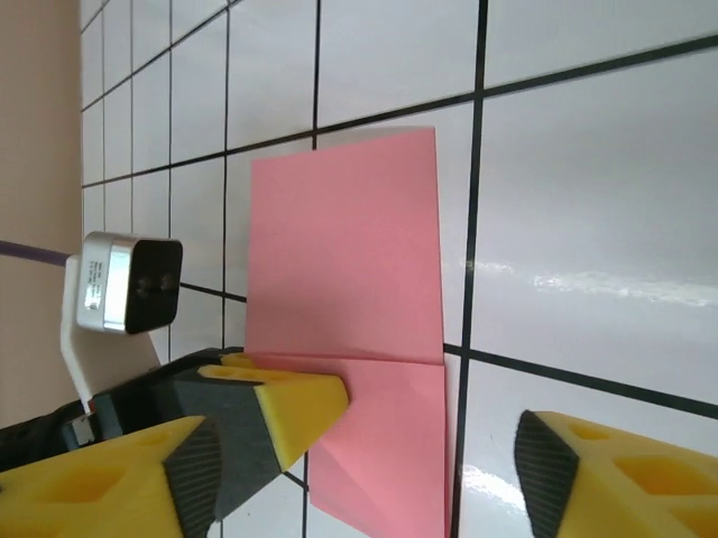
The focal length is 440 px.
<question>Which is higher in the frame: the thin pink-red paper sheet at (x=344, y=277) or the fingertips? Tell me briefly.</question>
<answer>In the frame, the thin pink-red paper sheet at (x=344, y=277) appears higher than the fingertips.</answer>
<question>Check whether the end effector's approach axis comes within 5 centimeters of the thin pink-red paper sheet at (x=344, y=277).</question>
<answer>Yes.</answer>
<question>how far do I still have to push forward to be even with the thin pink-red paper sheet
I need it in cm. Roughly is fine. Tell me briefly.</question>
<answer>About 13 centimeters.</answer>
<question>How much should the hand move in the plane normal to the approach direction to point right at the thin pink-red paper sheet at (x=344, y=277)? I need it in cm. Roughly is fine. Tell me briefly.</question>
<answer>Move 1 centimeter to the left and 3 centimeters down.</answer>
